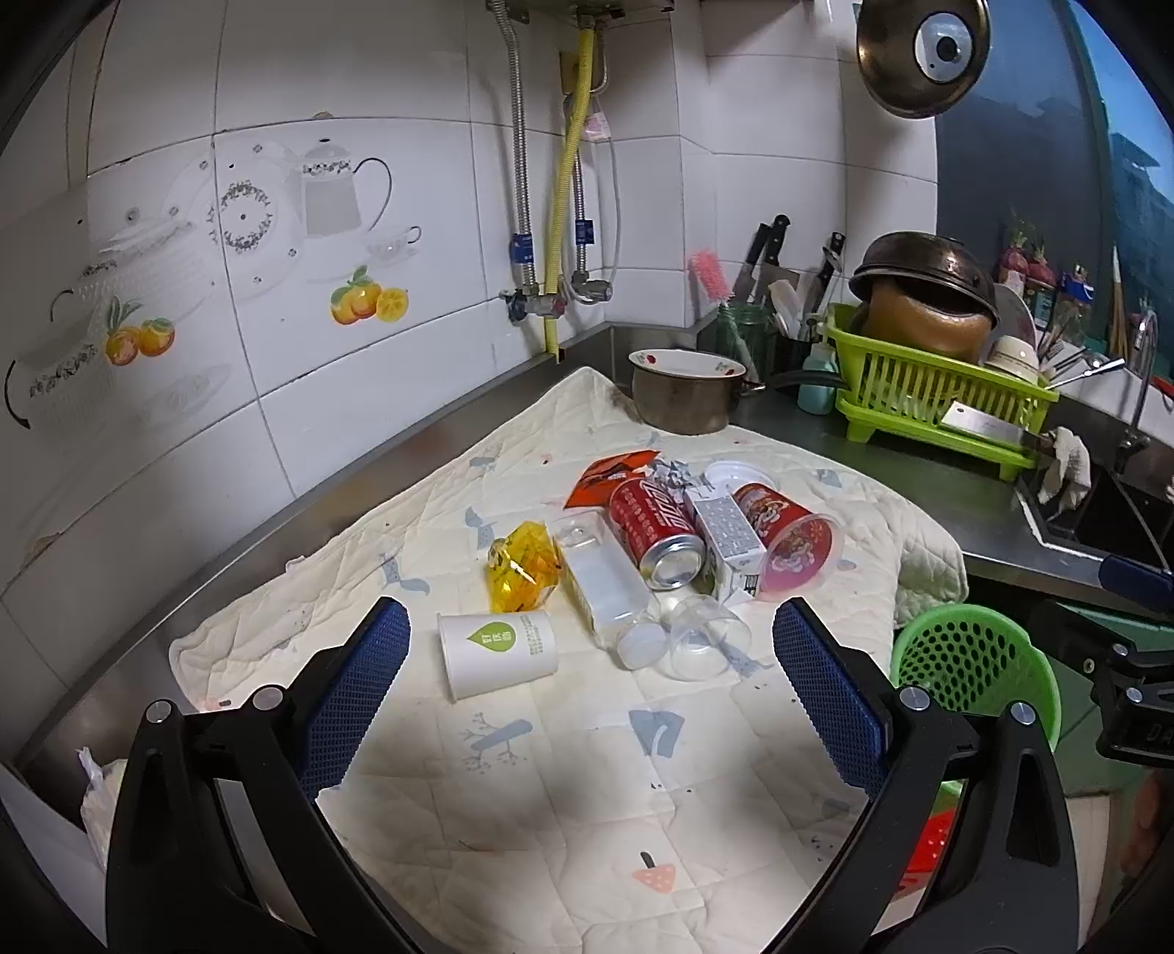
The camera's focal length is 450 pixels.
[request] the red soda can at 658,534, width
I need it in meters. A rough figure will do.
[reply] 0.06 m.
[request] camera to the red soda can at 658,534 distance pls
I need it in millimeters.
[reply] 387 mm.
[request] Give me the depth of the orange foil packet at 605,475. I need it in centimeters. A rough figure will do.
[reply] 50 cm.
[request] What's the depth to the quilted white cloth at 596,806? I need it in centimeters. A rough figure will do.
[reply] 24 cm.
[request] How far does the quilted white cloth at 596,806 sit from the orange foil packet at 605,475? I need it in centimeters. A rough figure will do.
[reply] 34 cm.
